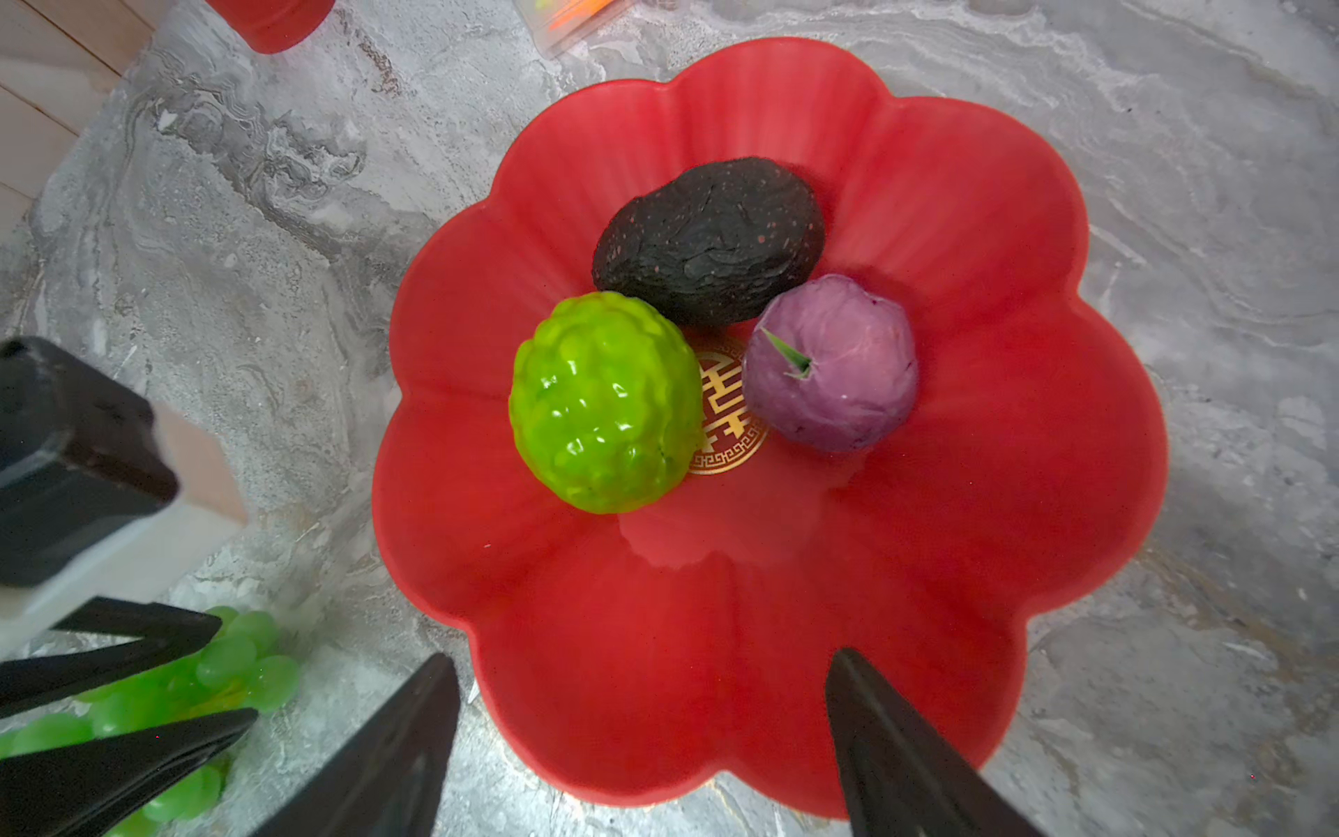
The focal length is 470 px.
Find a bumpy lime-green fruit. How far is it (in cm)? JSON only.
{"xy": [607, 385], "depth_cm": 14.5}
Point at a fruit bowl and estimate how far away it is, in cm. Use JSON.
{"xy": [657, 626], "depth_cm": 17.0}
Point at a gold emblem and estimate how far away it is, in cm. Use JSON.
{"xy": [732, 428], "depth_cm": 20.2}
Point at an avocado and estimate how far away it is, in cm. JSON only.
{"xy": [708, 245], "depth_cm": 17.1}
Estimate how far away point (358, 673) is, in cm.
21.8
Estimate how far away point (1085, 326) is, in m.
0.136
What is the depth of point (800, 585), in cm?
17.3
